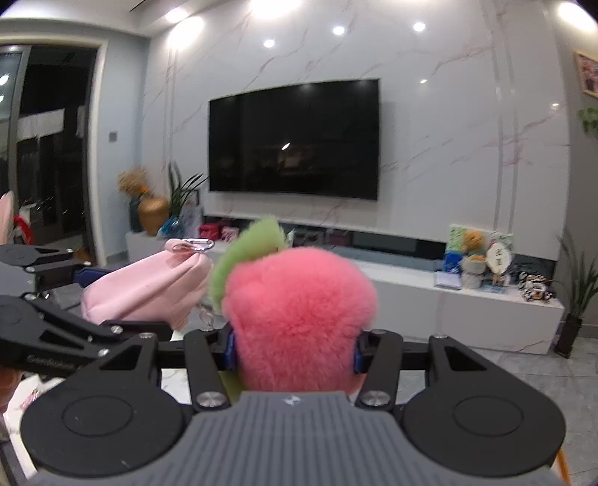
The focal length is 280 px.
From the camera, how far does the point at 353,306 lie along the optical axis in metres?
0.10

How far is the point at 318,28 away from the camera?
4.603 ft

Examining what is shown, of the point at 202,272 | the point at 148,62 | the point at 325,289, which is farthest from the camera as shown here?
the point at 148,62

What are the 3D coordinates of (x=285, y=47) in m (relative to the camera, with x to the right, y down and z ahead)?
(-0.058, -1.386, 1.535)

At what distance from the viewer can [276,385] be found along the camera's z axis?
90 mm

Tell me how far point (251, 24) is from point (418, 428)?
2.36 m

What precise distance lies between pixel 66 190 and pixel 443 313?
376.2 cm

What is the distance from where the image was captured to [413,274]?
147.7cm

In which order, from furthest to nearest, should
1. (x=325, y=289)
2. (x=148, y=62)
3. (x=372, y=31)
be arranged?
(x=148, y=62)
(x=372, y=31)
(x=325, y=289)

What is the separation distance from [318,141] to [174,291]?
151.4 cm

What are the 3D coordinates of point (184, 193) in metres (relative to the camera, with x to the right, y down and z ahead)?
(-0.899, -0.480, 2.152)

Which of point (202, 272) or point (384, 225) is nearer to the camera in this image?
point (202, 272)

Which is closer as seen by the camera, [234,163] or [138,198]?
[234,163]

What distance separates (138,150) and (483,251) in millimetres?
3079

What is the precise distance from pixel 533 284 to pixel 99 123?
3.64 m

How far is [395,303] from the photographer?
139.6 centimetres

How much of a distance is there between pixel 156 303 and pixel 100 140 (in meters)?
2.88

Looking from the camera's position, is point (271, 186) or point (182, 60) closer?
point (271, 186)

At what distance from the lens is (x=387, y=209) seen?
1553 millimetres

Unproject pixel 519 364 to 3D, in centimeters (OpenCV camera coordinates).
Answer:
(117.9, 58.8, 102.1)

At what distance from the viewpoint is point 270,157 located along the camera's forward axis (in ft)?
5.55

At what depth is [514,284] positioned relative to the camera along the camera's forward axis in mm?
1270

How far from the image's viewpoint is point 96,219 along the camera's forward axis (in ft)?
7.39
